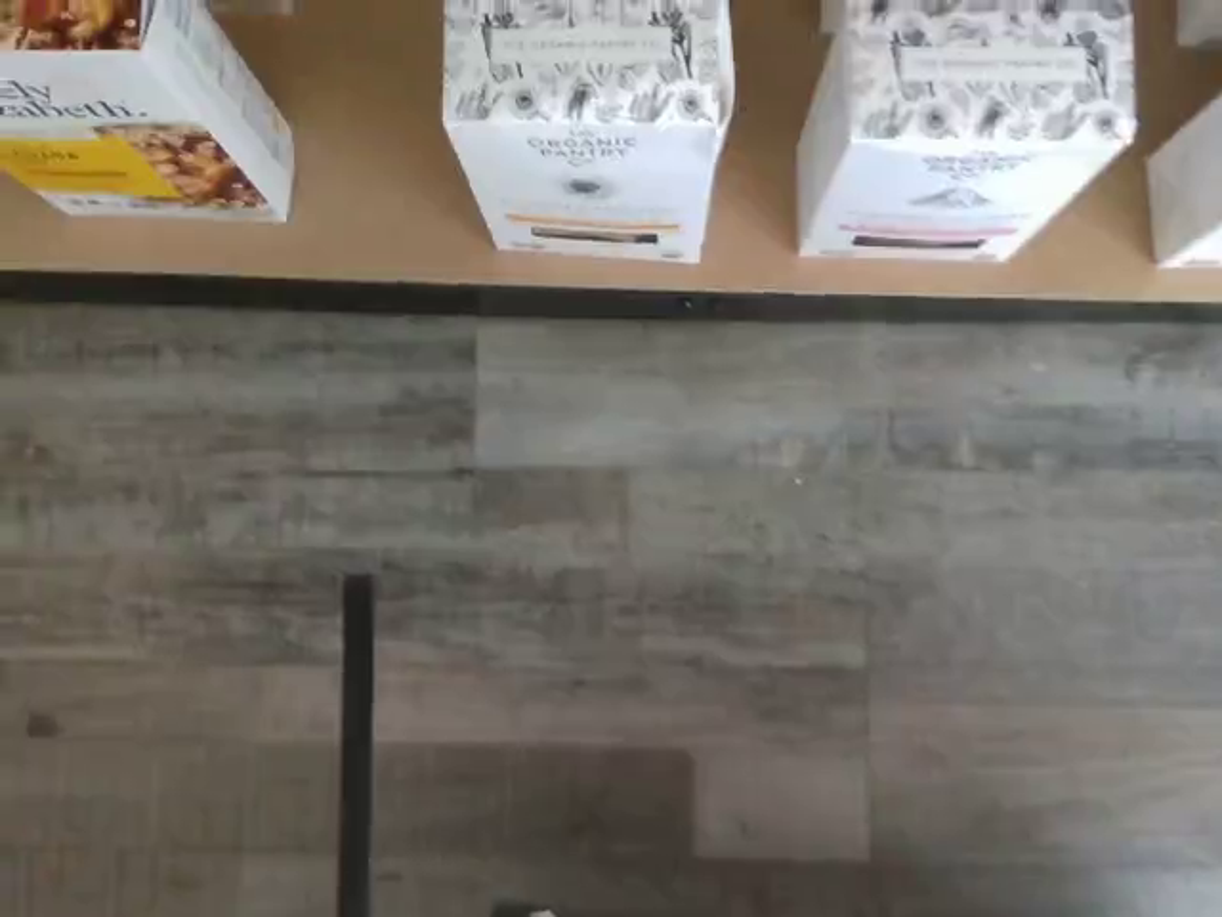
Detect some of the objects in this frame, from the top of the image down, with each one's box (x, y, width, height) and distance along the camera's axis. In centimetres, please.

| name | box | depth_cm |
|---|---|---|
| white patterned box | [798, 0, 338, 262] | 49.4 |
| white patterned box | [443, 0, 290, 262] | 49.8 |
| white patterned box | [0, 0, 294, 222] | 52.9 |

